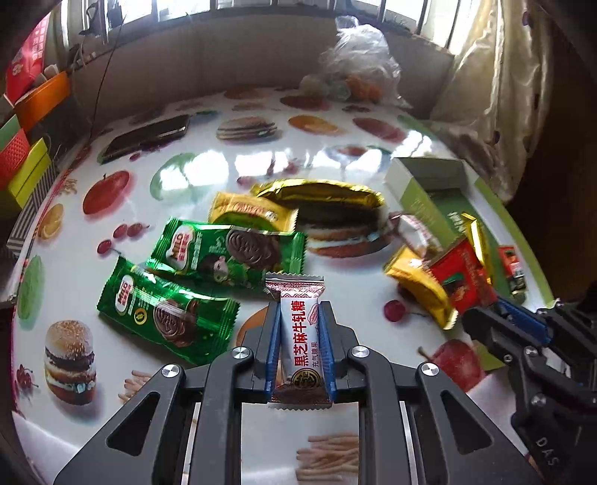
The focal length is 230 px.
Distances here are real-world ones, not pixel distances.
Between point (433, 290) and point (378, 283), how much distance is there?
1.82 inches

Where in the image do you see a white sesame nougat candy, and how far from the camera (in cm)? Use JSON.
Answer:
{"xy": [300, 336], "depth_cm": 10.5}

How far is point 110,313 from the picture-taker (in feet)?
0.445

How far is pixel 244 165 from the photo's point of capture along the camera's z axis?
0.827 feet

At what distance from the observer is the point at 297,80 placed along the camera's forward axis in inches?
17.69

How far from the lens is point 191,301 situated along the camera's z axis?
0.146 metres

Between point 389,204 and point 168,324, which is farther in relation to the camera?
point 389,204

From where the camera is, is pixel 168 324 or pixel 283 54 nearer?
pixel 168 324

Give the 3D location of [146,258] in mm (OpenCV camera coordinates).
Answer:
(-137, 7, 176)

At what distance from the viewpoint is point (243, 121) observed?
32.1cm

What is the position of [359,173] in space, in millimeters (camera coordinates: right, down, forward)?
(76, -94, 260)

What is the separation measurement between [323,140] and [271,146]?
76mm

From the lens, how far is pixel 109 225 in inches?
7.57

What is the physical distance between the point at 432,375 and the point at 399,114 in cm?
51.9

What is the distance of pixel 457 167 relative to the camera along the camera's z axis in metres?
0.262

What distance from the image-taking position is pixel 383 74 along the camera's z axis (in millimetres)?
332

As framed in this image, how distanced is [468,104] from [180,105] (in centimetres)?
81.8

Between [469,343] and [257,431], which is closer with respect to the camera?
[257,431]
